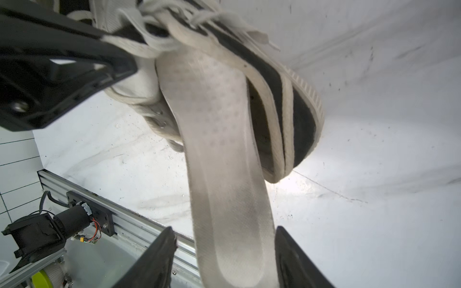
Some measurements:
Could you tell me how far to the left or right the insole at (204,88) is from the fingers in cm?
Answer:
1.7 cm to the left
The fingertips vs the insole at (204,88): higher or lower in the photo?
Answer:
lower
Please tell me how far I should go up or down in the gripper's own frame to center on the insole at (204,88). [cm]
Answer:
6.7 cm up
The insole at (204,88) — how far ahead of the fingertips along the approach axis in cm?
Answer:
6.8 cm
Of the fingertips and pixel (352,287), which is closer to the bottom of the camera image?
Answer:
pixel (352,287)
